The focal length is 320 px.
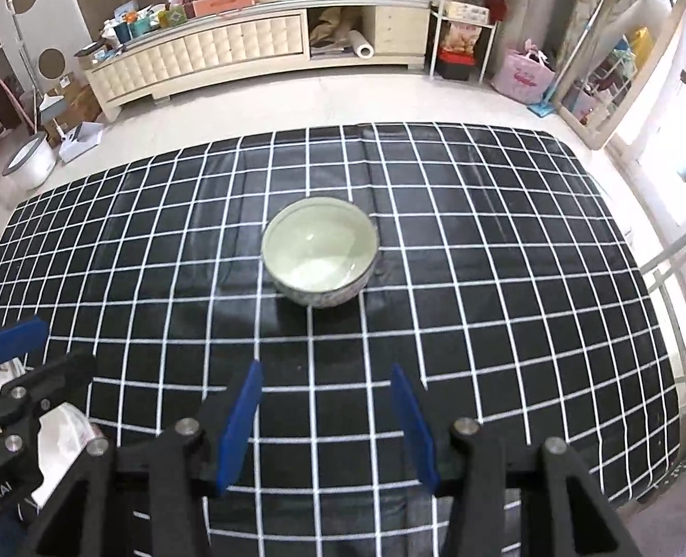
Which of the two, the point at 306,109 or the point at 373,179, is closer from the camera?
the point at 373,179

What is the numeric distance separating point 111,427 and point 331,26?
1.747m

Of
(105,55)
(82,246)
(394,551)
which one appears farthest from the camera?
(105,55)

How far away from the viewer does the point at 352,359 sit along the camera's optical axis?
0.914 feet

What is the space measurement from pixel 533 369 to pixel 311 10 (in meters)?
1.693

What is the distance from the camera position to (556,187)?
392 millimetres

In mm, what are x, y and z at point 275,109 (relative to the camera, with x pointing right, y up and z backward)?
(-273, 703, -1168)

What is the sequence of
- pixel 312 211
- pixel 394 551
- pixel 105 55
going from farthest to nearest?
1. pixel 105 55
2. pixel 312 211
3. pixel 394 551

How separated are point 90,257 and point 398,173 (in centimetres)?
42.8

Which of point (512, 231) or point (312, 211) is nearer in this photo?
point (312, 211)

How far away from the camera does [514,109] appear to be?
4.114ft

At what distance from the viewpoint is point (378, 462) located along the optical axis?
0.235 m

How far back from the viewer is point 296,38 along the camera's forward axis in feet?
3.728

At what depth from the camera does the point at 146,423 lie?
0.241 m

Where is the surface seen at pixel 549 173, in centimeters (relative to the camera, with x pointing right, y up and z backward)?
(32.8, 16.6, -40.6)

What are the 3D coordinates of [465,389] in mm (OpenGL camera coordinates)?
(114, -101, -264)

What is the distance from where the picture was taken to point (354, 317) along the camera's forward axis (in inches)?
11.71

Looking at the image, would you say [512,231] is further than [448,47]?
No

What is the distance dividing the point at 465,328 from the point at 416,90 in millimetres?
1356

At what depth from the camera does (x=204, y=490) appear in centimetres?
6.0

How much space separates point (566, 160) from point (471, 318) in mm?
383

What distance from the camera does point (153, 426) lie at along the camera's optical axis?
241 mm

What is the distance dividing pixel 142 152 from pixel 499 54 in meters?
1.763
